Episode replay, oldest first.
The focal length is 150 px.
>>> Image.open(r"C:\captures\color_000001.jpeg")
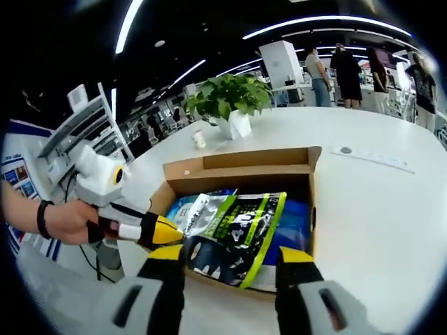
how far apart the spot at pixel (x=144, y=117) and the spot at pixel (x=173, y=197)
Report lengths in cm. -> 588.0
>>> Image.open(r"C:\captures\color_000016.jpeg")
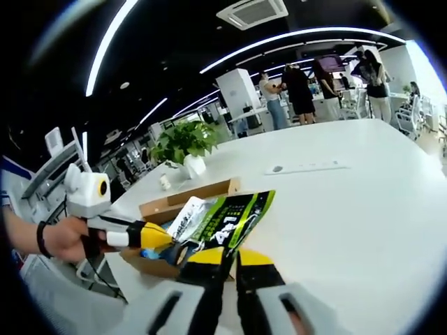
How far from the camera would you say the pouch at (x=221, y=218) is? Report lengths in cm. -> 15.8
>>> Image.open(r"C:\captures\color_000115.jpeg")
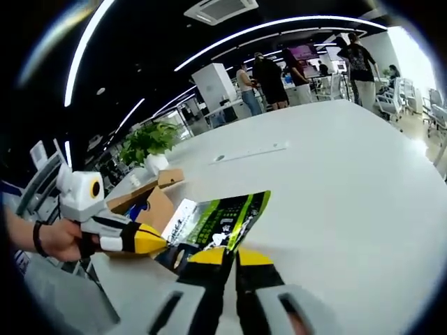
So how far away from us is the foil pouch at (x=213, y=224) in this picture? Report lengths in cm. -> 15.6
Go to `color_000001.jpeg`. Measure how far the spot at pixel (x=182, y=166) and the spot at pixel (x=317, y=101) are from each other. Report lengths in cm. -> 283.5
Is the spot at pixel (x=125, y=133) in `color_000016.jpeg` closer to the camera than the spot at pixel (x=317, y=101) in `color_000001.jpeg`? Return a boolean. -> False
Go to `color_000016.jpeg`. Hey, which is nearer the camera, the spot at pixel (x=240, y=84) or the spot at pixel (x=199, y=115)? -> spot at pixel (x=240, y=84)
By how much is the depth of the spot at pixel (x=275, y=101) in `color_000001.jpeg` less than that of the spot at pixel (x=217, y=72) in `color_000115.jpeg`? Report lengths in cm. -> 72.6
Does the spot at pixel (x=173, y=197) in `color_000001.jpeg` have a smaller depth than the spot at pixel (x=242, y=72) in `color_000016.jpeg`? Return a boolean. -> True
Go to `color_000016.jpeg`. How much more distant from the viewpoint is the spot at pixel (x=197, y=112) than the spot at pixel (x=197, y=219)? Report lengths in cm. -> 570.1
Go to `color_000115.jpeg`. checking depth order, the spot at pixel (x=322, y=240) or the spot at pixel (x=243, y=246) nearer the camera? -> spot at pixel (x=322, y=240)
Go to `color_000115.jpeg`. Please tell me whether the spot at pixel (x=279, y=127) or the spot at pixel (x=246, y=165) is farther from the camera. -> spot at pixel (x=279, y=127)
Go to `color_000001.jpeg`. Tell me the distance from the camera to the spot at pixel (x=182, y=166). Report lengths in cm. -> 36.2
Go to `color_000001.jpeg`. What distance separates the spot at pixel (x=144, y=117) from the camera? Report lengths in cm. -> 463.8
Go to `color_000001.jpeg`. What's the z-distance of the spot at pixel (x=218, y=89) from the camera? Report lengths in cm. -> 46.2
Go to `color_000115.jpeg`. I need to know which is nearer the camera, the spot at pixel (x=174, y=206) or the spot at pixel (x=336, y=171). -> spot at pixel (x=336, y=171)
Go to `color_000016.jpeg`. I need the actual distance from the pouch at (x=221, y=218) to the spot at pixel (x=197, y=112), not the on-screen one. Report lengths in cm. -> 662.5
